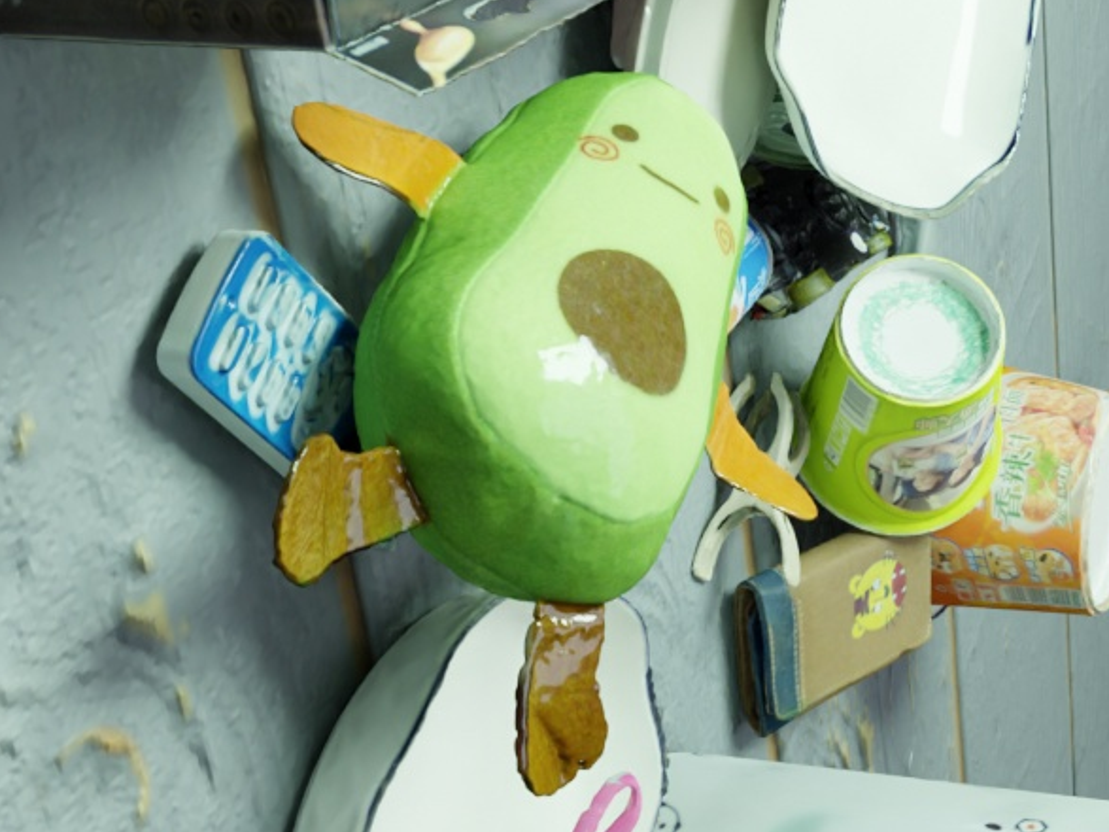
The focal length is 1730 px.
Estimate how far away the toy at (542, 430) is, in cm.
55.4
